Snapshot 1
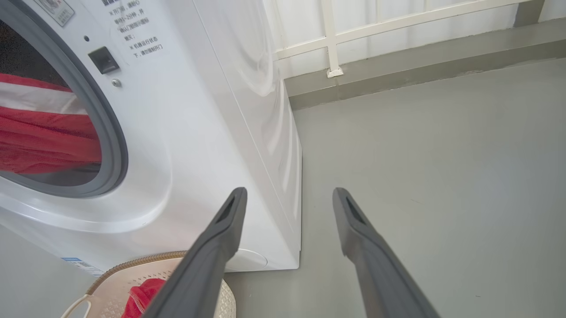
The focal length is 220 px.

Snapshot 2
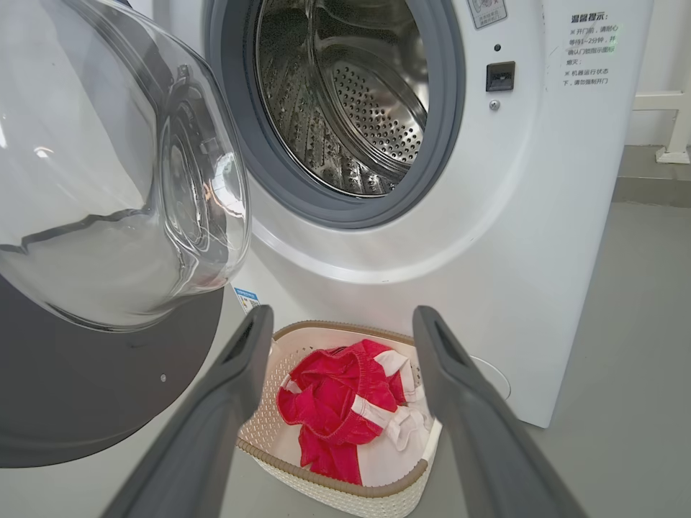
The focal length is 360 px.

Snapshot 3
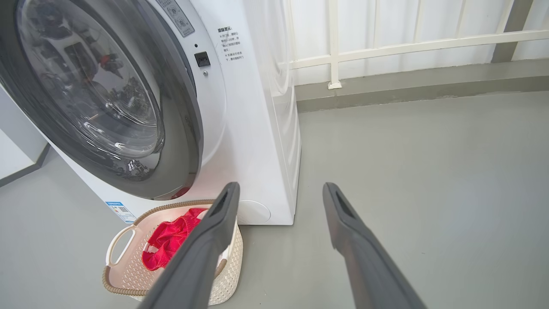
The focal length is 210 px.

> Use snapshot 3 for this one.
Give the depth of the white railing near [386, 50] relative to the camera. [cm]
104.7 centimeters.
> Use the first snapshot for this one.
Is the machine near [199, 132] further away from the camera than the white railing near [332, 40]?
No.
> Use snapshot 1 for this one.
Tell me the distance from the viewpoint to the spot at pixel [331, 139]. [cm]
76.9 centimeters.
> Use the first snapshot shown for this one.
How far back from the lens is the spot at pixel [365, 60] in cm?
104.5 centimeters.
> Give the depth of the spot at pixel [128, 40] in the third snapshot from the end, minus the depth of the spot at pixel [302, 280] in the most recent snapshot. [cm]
-29.6 centimeters.
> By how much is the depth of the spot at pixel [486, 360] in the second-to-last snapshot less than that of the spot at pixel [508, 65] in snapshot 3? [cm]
49.3 centimeters.
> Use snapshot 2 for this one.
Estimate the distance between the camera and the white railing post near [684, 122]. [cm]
85.1 centimeters.
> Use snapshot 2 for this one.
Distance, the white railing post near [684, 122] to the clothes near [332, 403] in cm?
105.9 centimeters.
